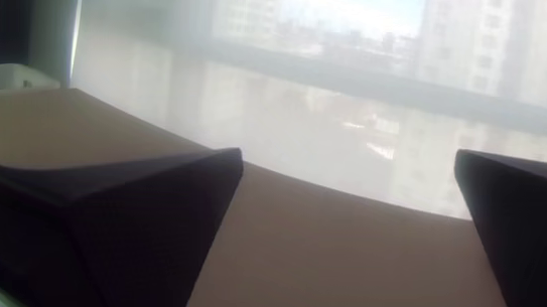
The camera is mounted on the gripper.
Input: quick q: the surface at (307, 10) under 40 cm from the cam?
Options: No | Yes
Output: No
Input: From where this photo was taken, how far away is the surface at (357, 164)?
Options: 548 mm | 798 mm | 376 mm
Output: 798 mm
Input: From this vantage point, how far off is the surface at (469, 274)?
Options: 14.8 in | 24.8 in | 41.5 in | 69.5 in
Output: 14.8 in
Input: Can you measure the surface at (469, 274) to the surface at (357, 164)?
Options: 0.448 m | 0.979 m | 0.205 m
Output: 0.448 m
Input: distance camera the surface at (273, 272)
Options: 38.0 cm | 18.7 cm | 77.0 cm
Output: 38.0 cm
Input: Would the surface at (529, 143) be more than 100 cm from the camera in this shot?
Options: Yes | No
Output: No
